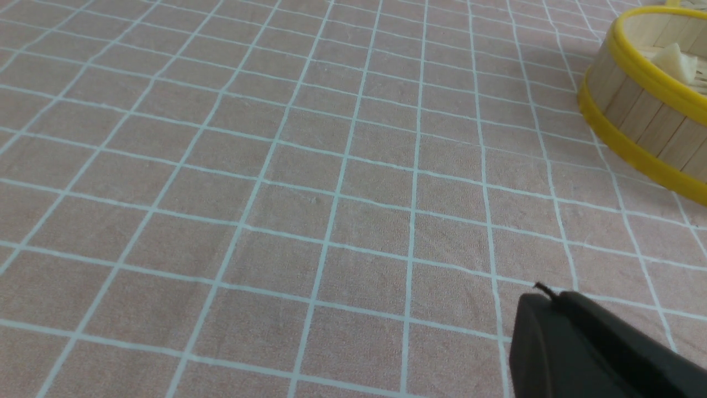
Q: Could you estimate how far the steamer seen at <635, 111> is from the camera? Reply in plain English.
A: Around 37.9cm.
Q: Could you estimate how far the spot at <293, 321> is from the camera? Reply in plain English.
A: Around 23.9cm.
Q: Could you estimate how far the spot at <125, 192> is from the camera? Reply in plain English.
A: Around 28.1cm.
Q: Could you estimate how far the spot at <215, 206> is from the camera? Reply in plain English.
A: Around 28.6cm.
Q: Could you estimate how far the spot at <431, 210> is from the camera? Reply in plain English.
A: Around 31.8cm.
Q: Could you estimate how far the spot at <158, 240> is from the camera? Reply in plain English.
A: Around 26.0cm.
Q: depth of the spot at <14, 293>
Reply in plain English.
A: It's roughly 22.4cm from the lens.
